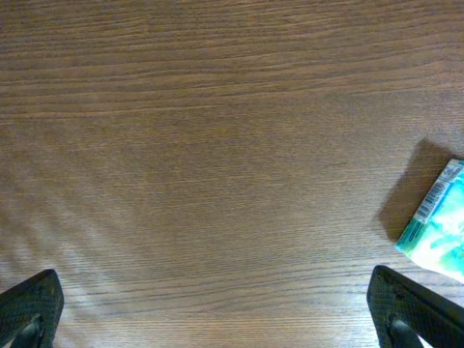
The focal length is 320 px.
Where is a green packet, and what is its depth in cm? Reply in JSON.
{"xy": [462, 227], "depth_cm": 20.6}
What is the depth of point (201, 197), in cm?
23.9
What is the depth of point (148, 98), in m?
0.22
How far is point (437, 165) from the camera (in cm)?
22.4
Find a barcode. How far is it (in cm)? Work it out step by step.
Pixel: (439, 188)
Endpoints: (419, 219), (442, 182)
Size in the image = √((442 - 419)² + (219 - 182)²) = 44 px
True size ≈ 2.9 cm
Depth = focal length · true size / size in the image = 320 · 2.9 / 44 = 21.1 cm
